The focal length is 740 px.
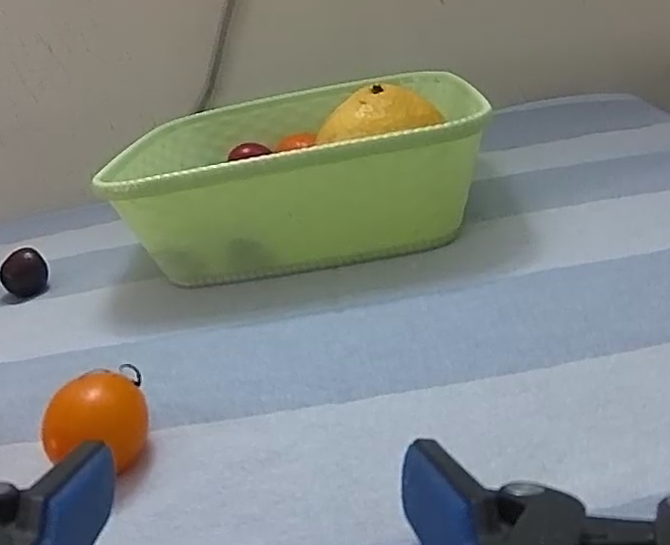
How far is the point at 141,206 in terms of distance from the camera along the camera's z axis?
0.286 m

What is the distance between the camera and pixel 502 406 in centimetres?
19.8

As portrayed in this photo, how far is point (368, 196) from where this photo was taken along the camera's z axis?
282 millimetres

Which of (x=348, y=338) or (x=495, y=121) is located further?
(x=495, y=121)

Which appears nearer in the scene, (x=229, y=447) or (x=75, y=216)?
(x=229, y=447)

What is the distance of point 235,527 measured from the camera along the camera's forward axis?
0.172 m

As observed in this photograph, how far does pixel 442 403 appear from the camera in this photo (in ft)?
0.668

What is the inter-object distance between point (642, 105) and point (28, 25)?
417 mm

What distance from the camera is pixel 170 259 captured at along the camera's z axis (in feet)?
0.999

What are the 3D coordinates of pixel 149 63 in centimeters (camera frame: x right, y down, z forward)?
(-12.3, -14.2, 47.4)

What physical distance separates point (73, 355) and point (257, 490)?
0.398 feet

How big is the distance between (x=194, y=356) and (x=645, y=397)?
0.492 ft

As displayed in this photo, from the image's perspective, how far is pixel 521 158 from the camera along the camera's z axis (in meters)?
0.389

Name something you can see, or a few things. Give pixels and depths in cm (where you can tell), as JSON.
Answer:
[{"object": "stem", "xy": [134, 372]}, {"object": "light green basket", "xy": [303, 229], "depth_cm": 29.0}]

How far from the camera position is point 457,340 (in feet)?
0.765

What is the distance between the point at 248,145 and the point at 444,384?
0.232 metres

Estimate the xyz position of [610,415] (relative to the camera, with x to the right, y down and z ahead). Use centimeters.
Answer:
(7.4, 3.7, 18.4)

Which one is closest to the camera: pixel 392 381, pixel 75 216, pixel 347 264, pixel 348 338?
pixel 392 381
